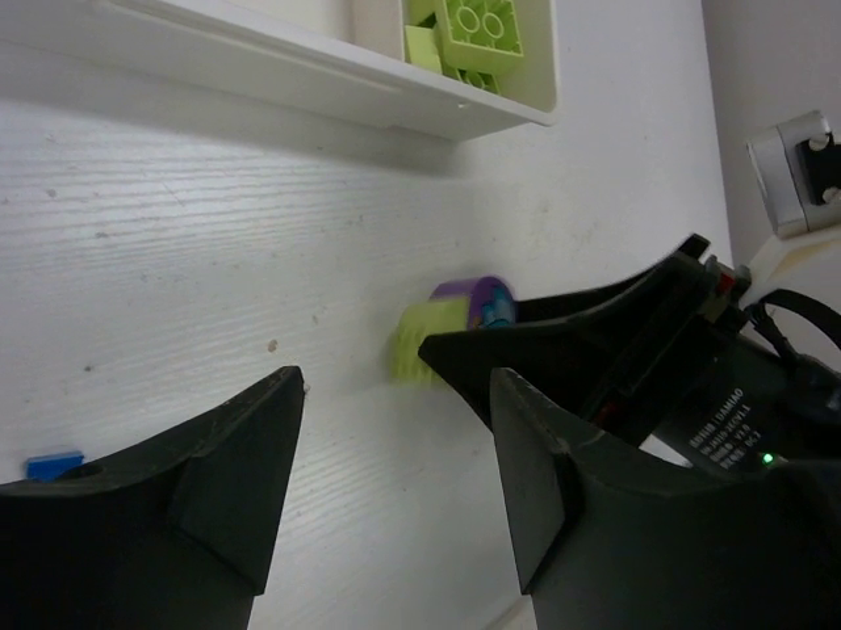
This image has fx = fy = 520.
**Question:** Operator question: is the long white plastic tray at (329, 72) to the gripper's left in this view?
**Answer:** yes

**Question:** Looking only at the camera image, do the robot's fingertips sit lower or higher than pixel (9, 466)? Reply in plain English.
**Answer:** In the camera image, the robot's fingertips appear higher than pixel (9, 466).

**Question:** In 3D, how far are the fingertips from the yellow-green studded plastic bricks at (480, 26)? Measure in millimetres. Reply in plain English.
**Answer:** Straight-line range from the fingertips to the yellow-green studded plastic bricks at (480, 26): 197 millimetres.

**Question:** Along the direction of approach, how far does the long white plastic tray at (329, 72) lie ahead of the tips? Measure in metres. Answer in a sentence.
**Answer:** Measured along the approach axis, the fingertips are short of the long white plastic tray at (329, 72) by 0.117 metres.

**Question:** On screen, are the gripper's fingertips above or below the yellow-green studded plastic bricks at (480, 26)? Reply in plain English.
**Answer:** The gripper's fingertips appear below the yellow-green studded plastic bricks at (480, 26) in the picture.

